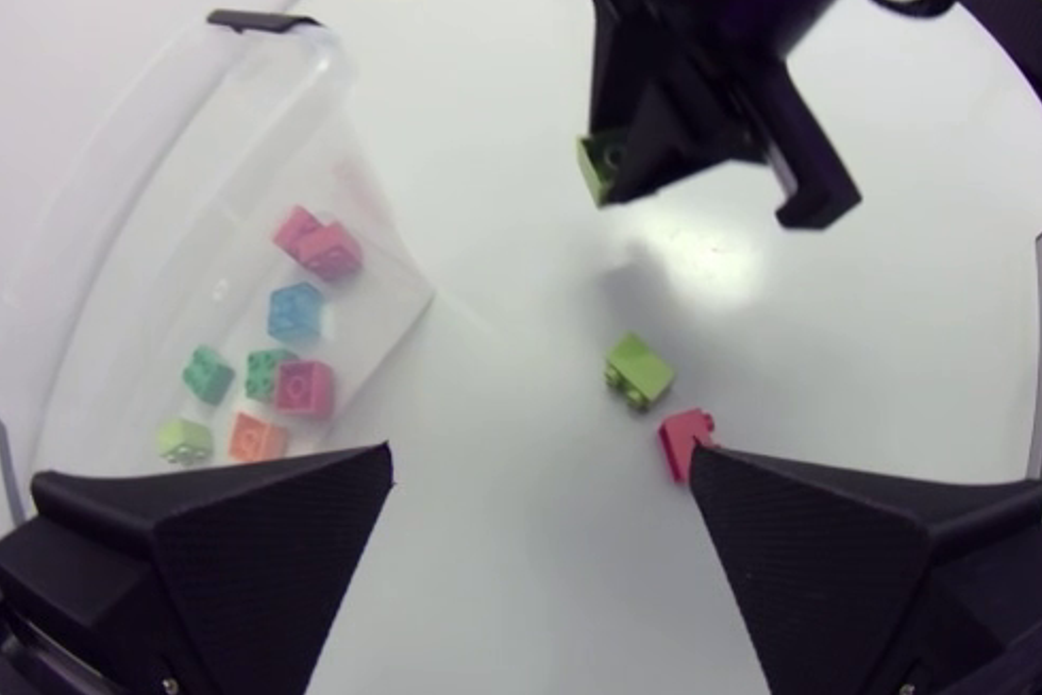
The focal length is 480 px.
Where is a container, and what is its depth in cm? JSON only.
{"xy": [135, 262], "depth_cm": 22.6}
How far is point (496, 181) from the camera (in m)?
0.314
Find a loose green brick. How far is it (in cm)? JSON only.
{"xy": [636, 370], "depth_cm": 22.6}
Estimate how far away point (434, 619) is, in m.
0.230
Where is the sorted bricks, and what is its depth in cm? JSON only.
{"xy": [320, 245], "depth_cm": 18.7}
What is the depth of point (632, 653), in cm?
20.8
